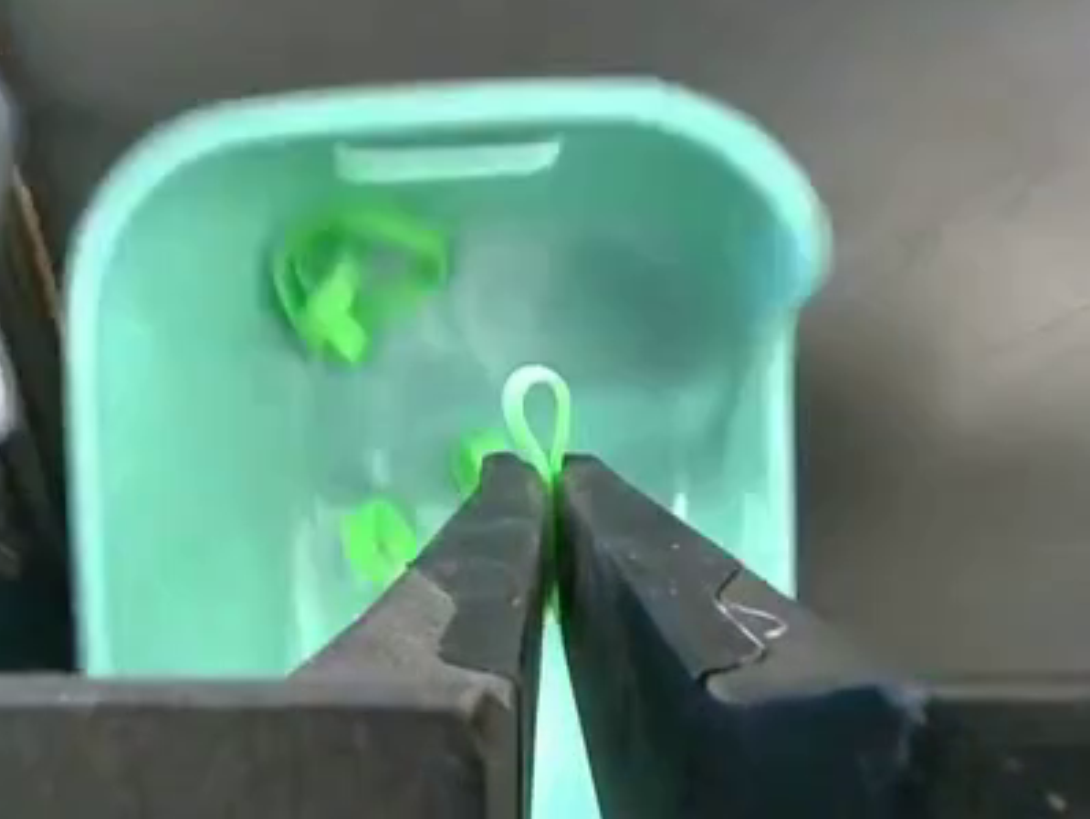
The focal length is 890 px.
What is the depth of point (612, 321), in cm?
16.3
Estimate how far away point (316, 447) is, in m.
0.169
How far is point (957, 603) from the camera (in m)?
0.162
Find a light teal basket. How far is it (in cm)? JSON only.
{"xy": [620, 206], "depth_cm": 15.5}
